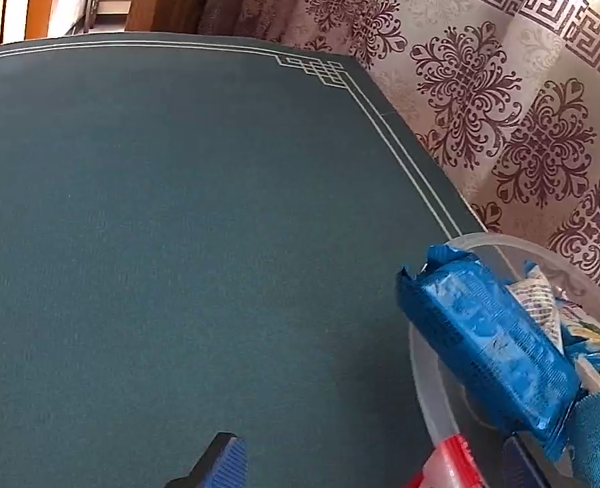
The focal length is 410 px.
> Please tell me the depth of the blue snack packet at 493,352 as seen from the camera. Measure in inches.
From where the picture was taken, the blue snack packet at 493,352 is about 5.4 inches away.
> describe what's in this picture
A dark green-blue surface with a pale line border, a clear container of wrapped packets at the right, patterned fabric behind, and gripper tips at the bottom edge.
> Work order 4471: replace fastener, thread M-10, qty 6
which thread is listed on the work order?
The thread listed is M-10.
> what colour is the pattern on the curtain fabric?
purple-maroon
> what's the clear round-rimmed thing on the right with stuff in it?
a clear plastic container
